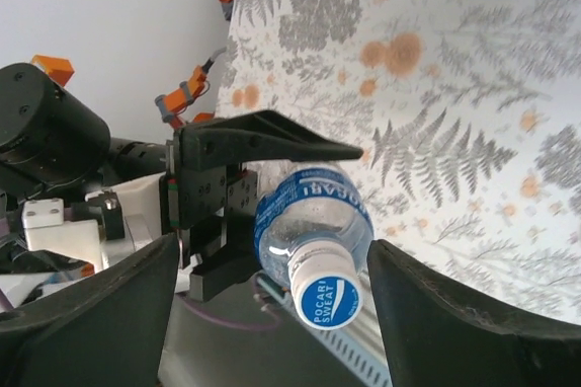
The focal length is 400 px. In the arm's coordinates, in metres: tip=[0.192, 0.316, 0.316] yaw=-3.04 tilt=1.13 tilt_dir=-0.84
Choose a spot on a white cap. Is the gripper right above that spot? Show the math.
White cap: pixel (326, 287)
Where the gripper would land: (549, 207)
Error right in the picture ~ 0.003 m
Error up in the picture ~ -0.020 m
Picture right, in the arm's axes = (cos(yaw), sin(yaw)) = (cos(-3.04), sin(-3.04)) = (-0.995, -0.101)
Picture up, in the arm's axes = (-sin(yaw), cos(yaw)) = (0.101, -0.995)
Move = error right * picture right + error up * picture up = 0.003 * (-0.995, -0.101) + (-0.020) * (0.101, -0.995) = (-0.005, 0.020) m
Goal = tip + move = (0.192, 0.316) + (-0.005, 0.020) = (0.187, 0.336) m
Length of the move = sqrt((-0.005)**2 + 0.020**2) = 0.021 m
Lined up (within 0.02 m)? 0.021 >= 0.02, so no
